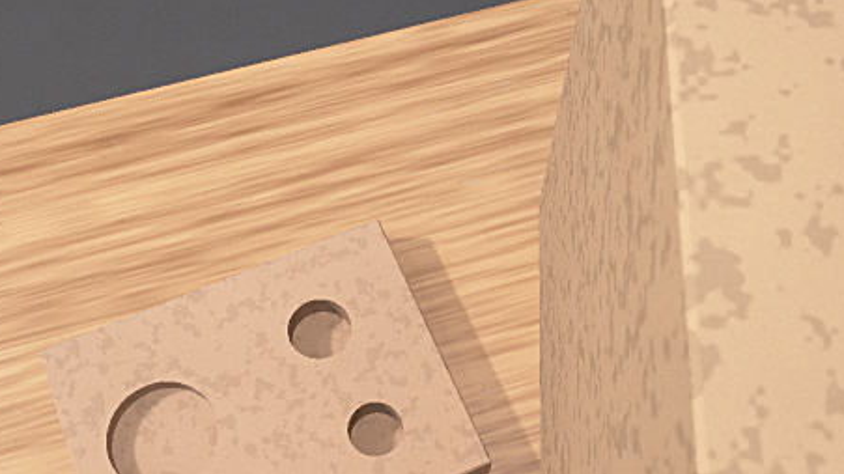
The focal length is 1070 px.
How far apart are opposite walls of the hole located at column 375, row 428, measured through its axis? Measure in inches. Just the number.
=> 0.5
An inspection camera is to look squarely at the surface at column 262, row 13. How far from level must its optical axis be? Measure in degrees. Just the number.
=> 90
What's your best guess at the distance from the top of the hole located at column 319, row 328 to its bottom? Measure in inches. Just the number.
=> 0.3
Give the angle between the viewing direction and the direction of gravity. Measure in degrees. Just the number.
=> 25
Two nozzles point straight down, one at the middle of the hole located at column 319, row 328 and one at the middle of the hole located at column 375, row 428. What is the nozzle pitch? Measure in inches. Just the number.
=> 1.1
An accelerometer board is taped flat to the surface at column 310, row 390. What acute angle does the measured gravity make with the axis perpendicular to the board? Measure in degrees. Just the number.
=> 0
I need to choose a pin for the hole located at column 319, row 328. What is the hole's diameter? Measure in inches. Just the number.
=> 0.6
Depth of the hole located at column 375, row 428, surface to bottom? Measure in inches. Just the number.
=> 0.3
